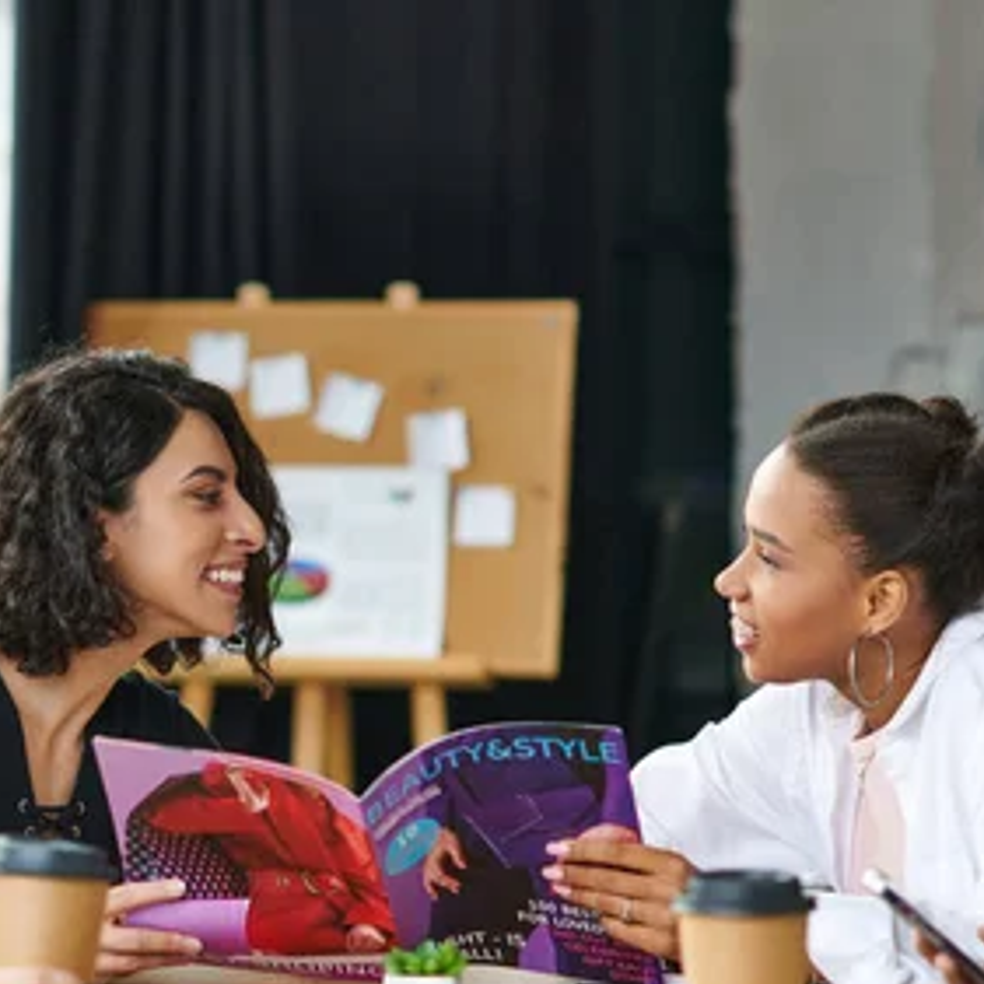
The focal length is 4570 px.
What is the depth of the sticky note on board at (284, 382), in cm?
724.7
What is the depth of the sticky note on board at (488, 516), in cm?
724.1
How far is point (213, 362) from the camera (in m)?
7.220
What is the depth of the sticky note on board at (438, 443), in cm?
724.1
